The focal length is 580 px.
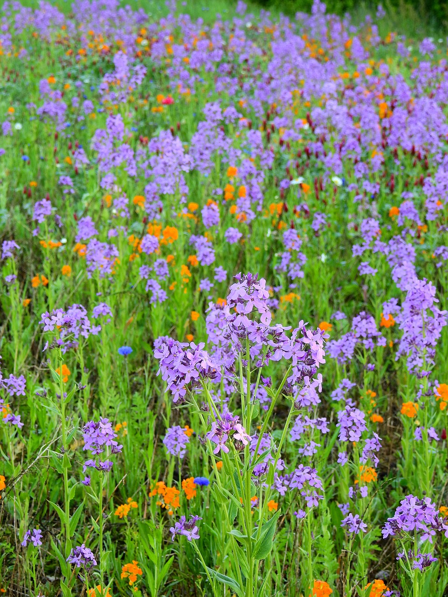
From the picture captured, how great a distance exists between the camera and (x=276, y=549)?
5.96 feet

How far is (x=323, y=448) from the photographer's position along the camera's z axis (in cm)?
248

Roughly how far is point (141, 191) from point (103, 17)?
22.1 ft

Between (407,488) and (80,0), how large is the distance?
12910 millimetres

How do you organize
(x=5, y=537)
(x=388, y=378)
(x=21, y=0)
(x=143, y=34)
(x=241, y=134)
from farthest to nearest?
(x=21, y=0), (x=143, y=34), (x=241, y=134), (x=388, y=378), (x=5, y=537)

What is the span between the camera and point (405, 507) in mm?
1393

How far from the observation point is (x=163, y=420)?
8.48 ft

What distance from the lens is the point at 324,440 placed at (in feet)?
8.09

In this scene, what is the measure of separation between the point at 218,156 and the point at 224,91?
2.58 meters

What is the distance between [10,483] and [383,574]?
1.29m

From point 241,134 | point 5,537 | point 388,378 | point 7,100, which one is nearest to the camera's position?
point 5,537

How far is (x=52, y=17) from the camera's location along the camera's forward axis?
9.69 meters

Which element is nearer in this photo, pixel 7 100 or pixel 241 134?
pixel 241 134

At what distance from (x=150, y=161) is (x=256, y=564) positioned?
3.03 m

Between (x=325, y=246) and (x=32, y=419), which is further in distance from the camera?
(x=325, y=246)

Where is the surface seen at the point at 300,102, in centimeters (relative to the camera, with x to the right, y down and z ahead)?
(85, -217, 641)

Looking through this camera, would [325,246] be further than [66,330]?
Yes

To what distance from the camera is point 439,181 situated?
352 centimetres

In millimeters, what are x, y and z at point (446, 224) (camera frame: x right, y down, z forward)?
(1435, -480, 3742)

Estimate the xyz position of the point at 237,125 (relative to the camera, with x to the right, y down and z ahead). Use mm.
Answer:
(136, -1776, 5941)

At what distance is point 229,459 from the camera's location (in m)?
1.32

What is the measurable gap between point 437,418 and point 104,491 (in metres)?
1.33

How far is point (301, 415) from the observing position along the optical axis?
2.04m
